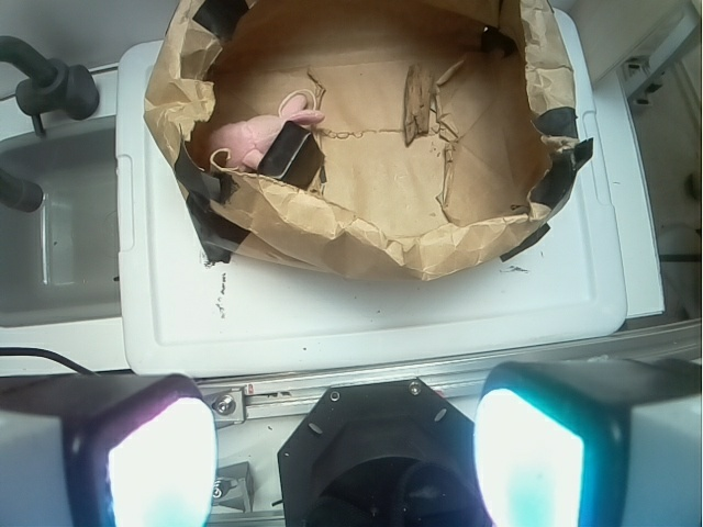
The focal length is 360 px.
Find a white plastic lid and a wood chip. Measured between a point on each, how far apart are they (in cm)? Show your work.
White plastic lid: at (363, 313), depth ≈ 28.7 cm
Wood chip: at (419, 103), depth ≈ 29.6 cm
Offset in the image plane ≈ 17.9 cm
Depth offset = 29.6 - 28.7 = 0.9 cm
Total distance = √(offset in the image plane² + depth offset²) = √(17.9² + 0.9²) = 17.9 cm
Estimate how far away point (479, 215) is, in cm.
29.1
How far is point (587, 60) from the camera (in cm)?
29.2
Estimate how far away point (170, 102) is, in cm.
20.7
